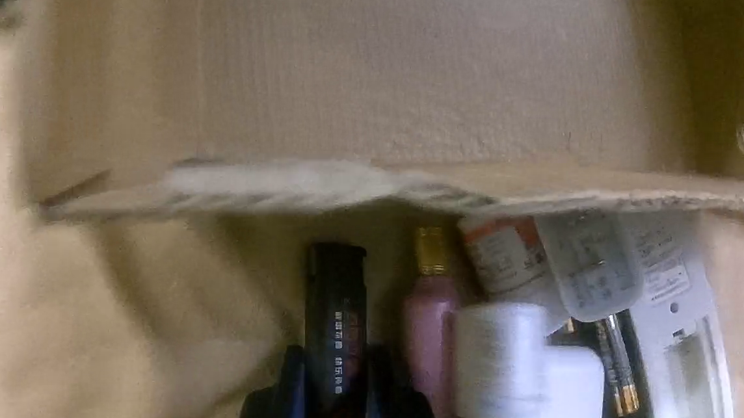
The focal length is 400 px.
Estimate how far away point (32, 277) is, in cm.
10.4
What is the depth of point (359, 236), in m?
0.121
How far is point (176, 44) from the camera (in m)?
0.111
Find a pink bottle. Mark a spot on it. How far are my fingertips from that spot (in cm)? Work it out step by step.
Where the fingertips would meet: pixel (335, 356), depth ≈ 13.1 cm
Pink bottle: pixel (431, 307), depth ≈ 11.1 cm
Forward = object depth - fingertip depth = 11.1 - 13.1 = -2.0 cm
Right of the fingertips ≈ 2.7 cm
Down from the fingertips ≈ -1.9 cm
Distance = √(forward² + right² + down²) = √((-2.0)² + 2.7² + (-1.9)²) = 3.9 cm
